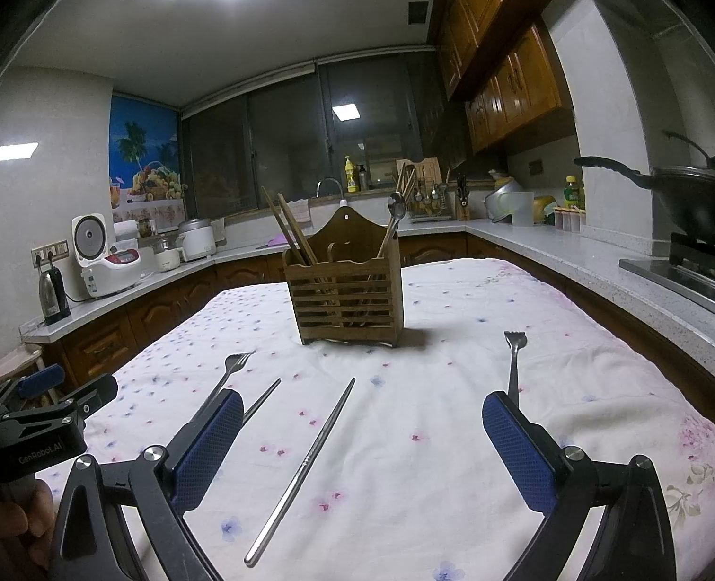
### How much more distant than the metal chopstick at pixel column 303, row 468 is the point at column 316, row 244?
approx. 0.24 meters

### How much more distant than the point at column 566, row 272 is the point at column 290, row 110?
approx. 1.52 meters

### How much more distant than the point at column 309, row 325 is the point at column 316, row 132?
approx. 1.59 meters

### How much more distant than the point at column 545, row 376 is the point at column 573, row 121?
approx. 0.52 meters

### What is the distance between the point at column 316, row 132 and the metal chopstick at pixel column 303, row 468, measured point to point?
approx. 2.28 meters

### How far apart, point to point, are the point at column 545, row 376 and the point at column 316, row 244?
approx. 0.35 meters

